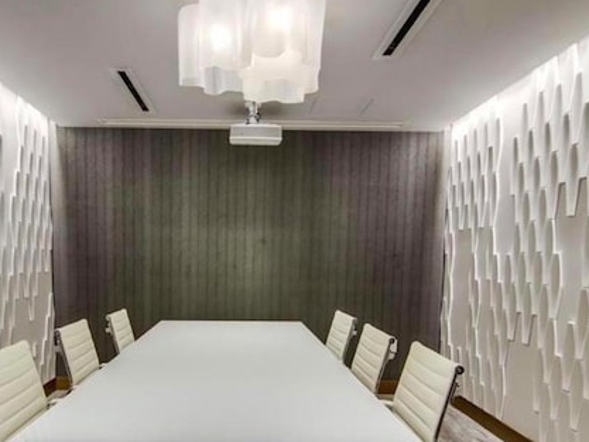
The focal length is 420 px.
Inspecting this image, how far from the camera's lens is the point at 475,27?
2.41 meters

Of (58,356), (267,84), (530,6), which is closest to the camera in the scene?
(267,84)

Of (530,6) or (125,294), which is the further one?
(125,294)

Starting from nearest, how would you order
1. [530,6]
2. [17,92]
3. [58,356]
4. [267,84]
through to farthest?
1. [267,84]
2. [530,6]
3. [17,92]
4. [58,356]

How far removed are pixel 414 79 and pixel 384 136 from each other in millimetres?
1395

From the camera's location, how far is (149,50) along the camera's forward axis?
2.46 m

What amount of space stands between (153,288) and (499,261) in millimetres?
3177

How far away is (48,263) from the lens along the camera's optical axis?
3.98m

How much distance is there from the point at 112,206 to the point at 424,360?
339 centimetres

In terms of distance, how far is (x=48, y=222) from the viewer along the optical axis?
4.01 metres

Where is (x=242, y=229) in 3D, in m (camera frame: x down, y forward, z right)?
(0.09, 4.30, -0.56)

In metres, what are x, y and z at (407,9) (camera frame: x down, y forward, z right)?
(-1.04, 2.16, 0.54)

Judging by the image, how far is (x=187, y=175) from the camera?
4.21 metres

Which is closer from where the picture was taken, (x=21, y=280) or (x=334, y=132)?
(x=21, y=280)

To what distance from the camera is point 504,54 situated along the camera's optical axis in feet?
9.07

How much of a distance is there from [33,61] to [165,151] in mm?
1708

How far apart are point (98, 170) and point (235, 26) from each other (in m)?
3.04

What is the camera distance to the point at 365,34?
2.41 m

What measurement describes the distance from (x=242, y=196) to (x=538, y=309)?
2.66 meters

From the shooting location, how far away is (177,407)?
150 cm

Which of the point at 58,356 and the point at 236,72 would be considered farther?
the point at 58,356

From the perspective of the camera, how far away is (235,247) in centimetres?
429

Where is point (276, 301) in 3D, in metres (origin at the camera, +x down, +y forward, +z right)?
(0.84, 4.34, -0.21)
